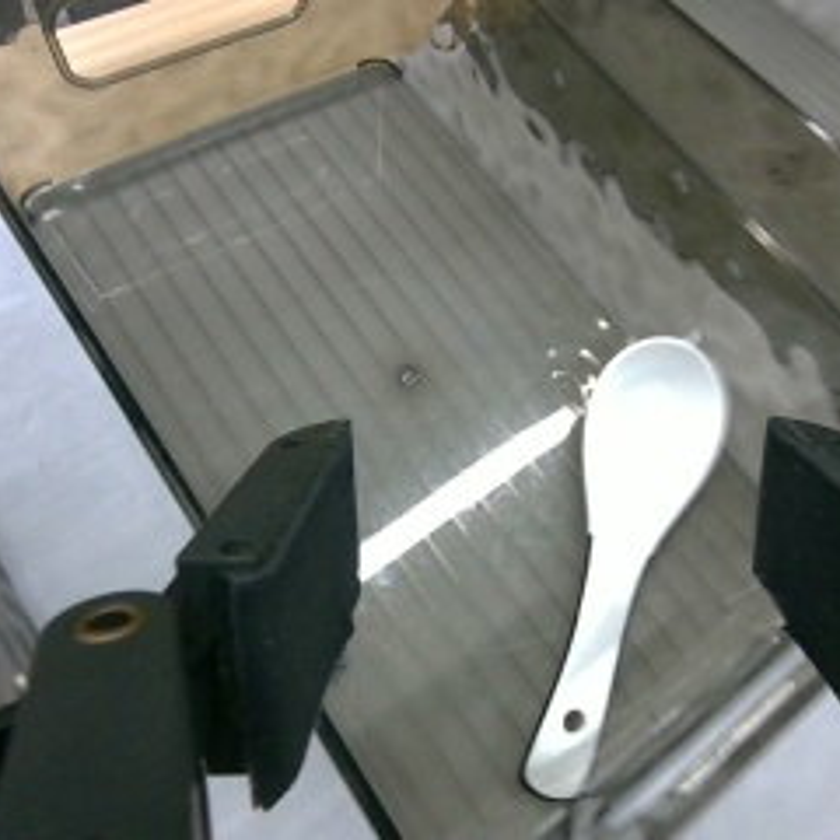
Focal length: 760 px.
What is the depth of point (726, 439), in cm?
24.9
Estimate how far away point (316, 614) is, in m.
0.083
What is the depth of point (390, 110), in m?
0.293
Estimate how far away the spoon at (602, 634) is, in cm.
21.7
